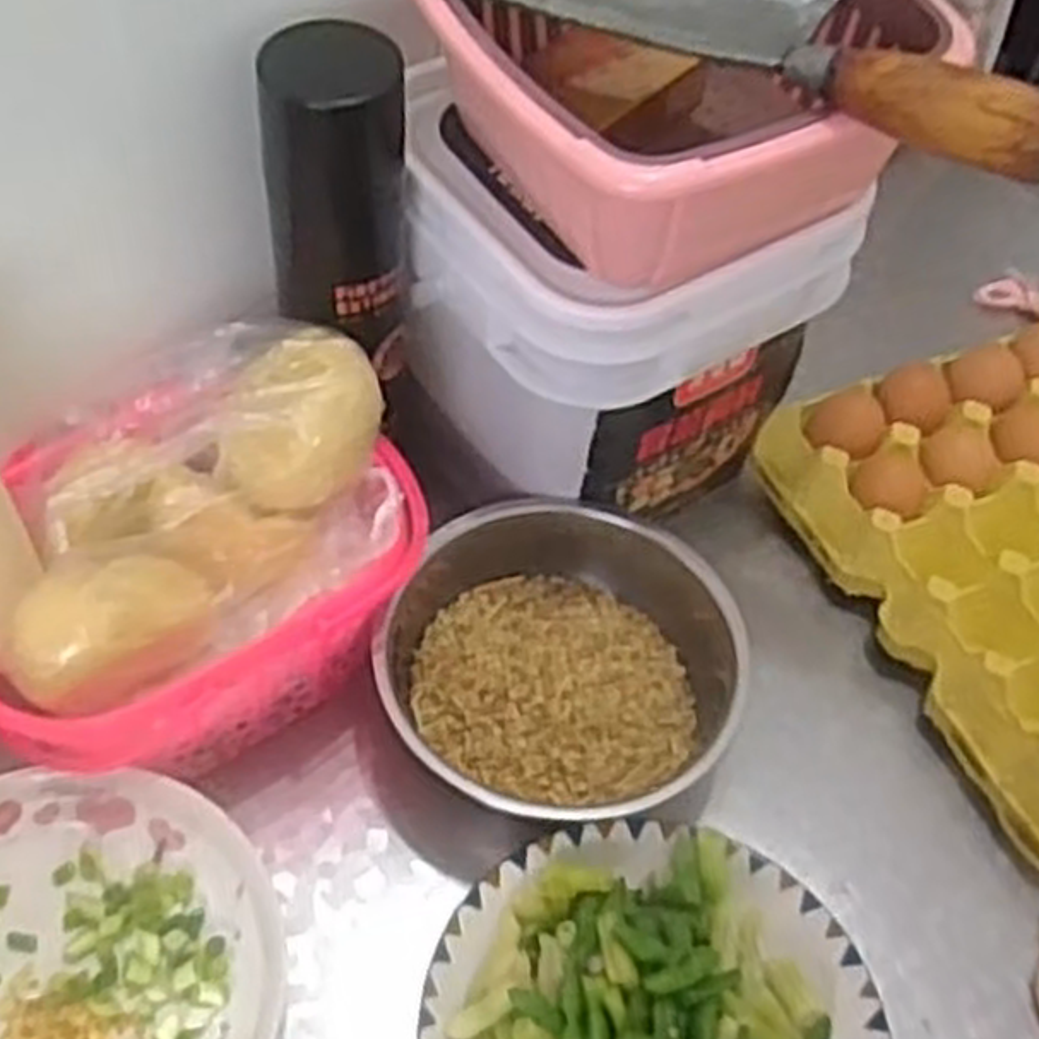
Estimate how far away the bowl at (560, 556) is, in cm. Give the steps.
Opposite edges: (370, 660), (750, 660)
True size ~ 19.8 cm
Size in pixels = 750 - 370 = 380 px
Focal length ~ 1300 px
Depth = focal length * true size / size in pixels = 1300 * 19.8 / 380 = 67.7 cm
